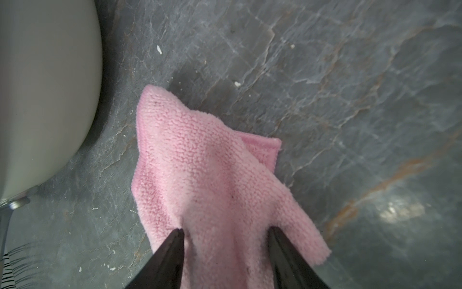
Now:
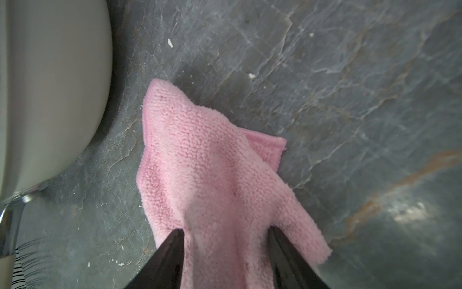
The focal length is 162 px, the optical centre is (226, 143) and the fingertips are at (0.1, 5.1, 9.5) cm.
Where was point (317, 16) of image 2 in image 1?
[297, 28]
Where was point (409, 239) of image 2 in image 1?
[382, 242]
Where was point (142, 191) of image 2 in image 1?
[137, 199]
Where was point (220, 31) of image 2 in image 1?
[207, 40]
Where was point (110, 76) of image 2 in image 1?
[100, 81]
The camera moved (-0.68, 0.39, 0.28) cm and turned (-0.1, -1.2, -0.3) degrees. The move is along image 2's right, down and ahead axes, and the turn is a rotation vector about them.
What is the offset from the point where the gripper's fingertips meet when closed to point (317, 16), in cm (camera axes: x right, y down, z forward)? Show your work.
Same point in image 1: (297, 28)
Lens distortion: small
Corrected for the turn = (297, 28) rotated by (0.1, 1.2, 0.3) degrees = (302, 27)
Shift in x = 302 − 317 = -15 px
Pixels from centre = 302 − 226 = 76 px
Depth = (focal length × move right − pixels from centre × move ahead) ÷ shift = (162 × (-0.68) − 76 × 0.28) ÷ (-15) = (-110.16 − 21.28) ÷ (-15) = -131.44 ÷ (-15) = 8.8 cm
Right of the camera ≈ 4.9 cm
Down from the camera ≈ -6.6 cm
Offset = (right, down, depth) − fingertips = (4.9, -6.6, 8.8) − (0.1, 5.1, 9.5) = (4.8, -11.7, -0.7) cm
Would closing now pinch that exact spot? no
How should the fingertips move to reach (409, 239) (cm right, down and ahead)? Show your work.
Same point in image 1: (382, 242)
Lens distortion: small
Corrected for the turn = (382, 242) rotated by (0.1, 1.2, 0.3) degrees = (388, 245)
Shift in x = 388 − 409 = -21 px
Pixels from centre = 388 − 226 = 162 px
Depth = (focal length × move right − pixels from centre × move ahead) ÷ shift = (162 × (-0.68) − 162 × 0.28) ÷ (-21) = (-110.16 − 45.36) ÷ (-21) = -155.52 ÷ (-21) = 7.4 cm
Right of the camera ≈ 8.4 cm
Down from the camera ≈ 4.1 cm
Offset = (right, down, depth) − fingertips = (8.4, 4.1, 7.4) − (0.1, 5.1, 9.5) = (8.3, -1.0, -2.1) cm
Would closing now pinch that exact spot? no
